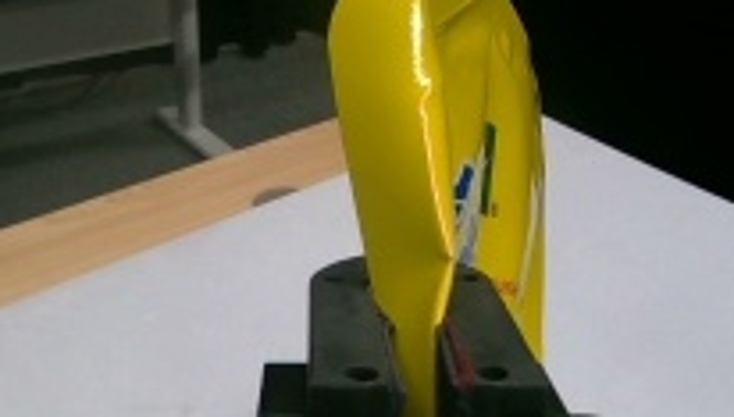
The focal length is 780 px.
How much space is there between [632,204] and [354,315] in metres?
0.500

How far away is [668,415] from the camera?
0.386 m

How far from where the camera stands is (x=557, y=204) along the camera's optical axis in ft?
1.793

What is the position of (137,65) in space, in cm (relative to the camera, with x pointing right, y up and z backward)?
(-62.7, 38.5, -210.7)

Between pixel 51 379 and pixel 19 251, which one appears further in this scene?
pixel 19 251

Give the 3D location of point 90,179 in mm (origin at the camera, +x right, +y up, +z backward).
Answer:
(-596, 61, -1642)

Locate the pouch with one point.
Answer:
[443,80]

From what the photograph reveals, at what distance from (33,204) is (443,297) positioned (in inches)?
63.09

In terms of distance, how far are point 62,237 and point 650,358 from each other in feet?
1.180

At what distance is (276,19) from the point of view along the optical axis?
2309 millimetres

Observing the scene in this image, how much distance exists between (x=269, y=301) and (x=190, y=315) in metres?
0.044

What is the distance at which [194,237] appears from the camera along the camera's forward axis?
47.2 cm

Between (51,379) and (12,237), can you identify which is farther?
(12,237)

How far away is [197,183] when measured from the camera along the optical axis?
0.557 metres

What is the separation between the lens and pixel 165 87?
204.7 centimetres

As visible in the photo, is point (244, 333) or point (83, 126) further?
point (83, 126)

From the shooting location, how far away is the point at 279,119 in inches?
79.71

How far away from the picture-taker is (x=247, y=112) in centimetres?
204.6
